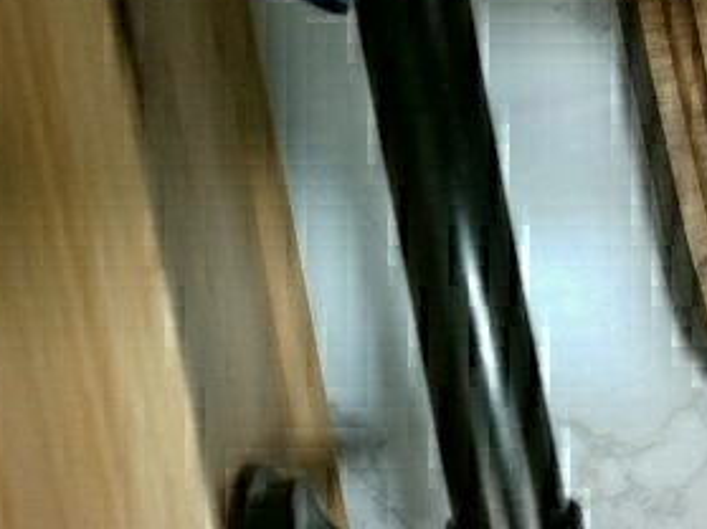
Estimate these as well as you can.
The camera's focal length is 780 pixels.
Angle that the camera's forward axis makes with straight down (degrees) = 4
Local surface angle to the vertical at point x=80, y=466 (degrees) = 89
